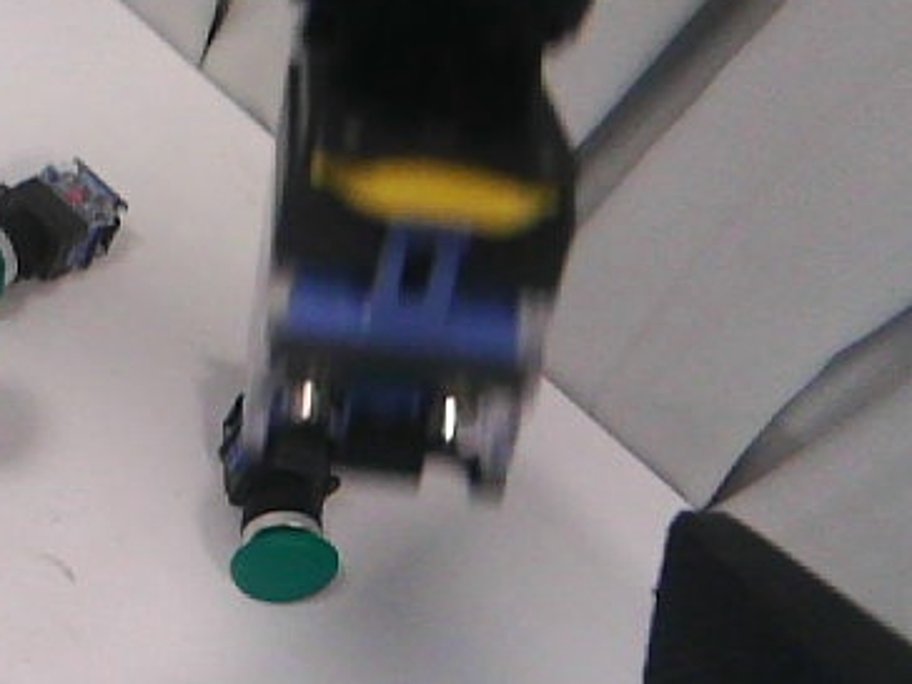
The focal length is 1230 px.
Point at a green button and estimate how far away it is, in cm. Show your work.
Location: (286, 562)
Edge pixels: (231, 564), (336, 564)
Size in the image = 336 − 231 = 105 px
Physical size ≈ 3.7 cm
Depth = focal length × physical size ÷ size in the image = 1230 × 3.7 ÷ 105 = 43.3 cm
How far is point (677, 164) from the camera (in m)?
0.480
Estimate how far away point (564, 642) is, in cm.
49.2
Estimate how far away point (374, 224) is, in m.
0.174
